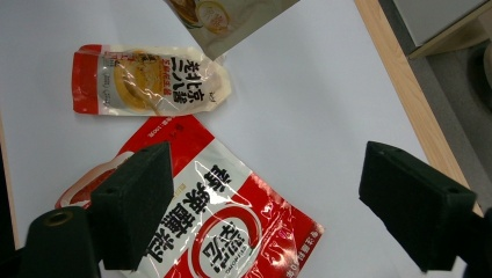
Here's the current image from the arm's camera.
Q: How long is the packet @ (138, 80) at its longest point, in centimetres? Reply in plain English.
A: Physically, the packet @ (138, 80) is about 16.0 centimetres in length.
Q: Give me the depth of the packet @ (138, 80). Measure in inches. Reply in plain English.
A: In camera coordinates, the packet @ (138, 80) has a depth of 10.3 inches.
